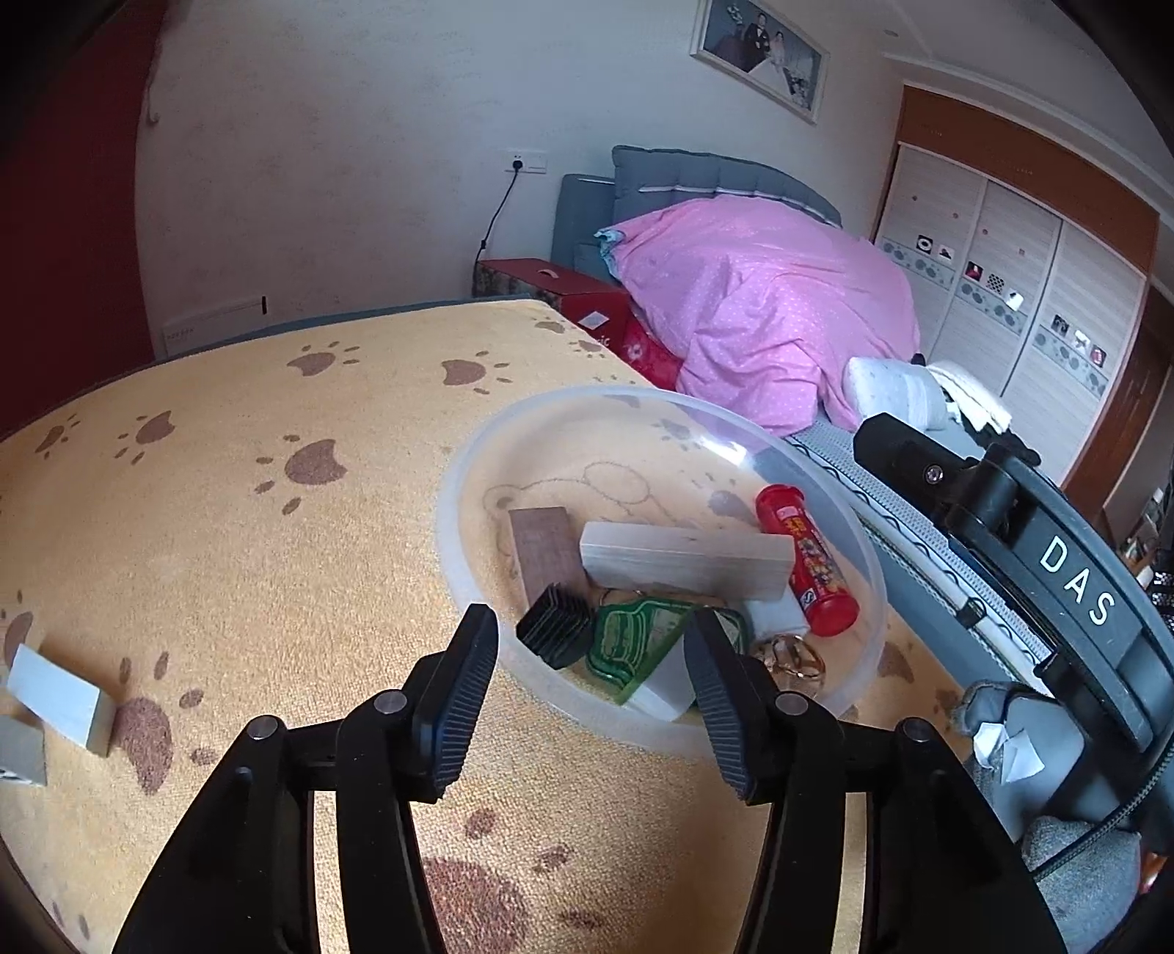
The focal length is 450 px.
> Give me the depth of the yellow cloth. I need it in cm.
17.6
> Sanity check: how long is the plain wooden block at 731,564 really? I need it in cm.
8.8
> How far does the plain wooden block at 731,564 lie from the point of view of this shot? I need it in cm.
17.5
